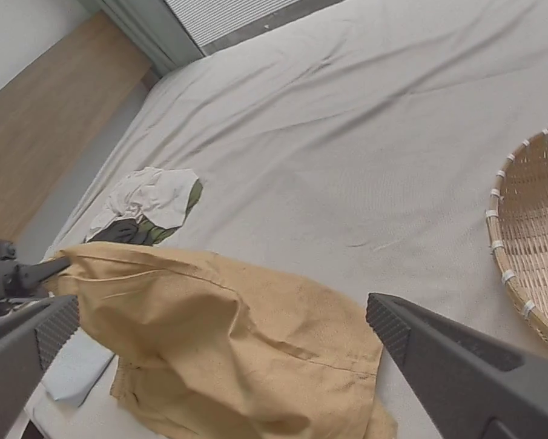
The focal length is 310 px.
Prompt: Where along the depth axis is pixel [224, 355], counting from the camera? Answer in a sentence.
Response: In camera coordinates, pixel [224, 355] has a depth of 35.9 centimeters.

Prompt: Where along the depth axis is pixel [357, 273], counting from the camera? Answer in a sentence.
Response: In camera coordinates, pixel [357, 273] has a depth of 44.0 centimeters.

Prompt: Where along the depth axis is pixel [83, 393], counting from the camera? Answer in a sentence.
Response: In camera coordinates, pixel [83, 393] has a depth of 50.2 centimeters.

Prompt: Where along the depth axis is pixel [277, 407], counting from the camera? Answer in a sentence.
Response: In camera coordinates, pixel [277, 407] has a depth of 29.2 centimeters.

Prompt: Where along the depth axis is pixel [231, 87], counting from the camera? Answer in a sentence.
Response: In camera coordinates, pixel [231, 87] has a depth of 96.4 centimeters.

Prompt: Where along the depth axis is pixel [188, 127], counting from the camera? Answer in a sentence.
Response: In camera coordinates, pixel [188, 127] has a depth of 93.7 centimeters.

